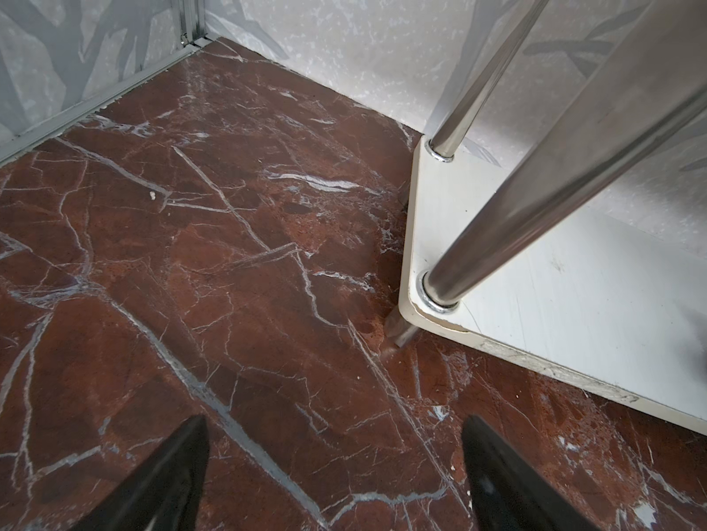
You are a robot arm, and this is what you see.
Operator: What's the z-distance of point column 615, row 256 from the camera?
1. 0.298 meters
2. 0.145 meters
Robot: 1
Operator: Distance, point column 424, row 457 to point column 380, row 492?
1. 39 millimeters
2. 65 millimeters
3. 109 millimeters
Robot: 1
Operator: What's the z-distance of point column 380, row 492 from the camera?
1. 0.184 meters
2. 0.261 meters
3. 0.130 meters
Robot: 1
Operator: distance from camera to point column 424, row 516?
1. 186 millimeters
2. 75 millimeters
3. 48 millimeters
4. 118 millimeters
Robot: 1
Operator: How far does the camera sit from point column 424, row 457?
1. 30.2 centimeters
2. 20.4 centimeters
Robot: 2
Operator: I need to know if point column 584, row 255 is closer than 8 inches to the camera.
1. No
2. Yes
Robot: 1
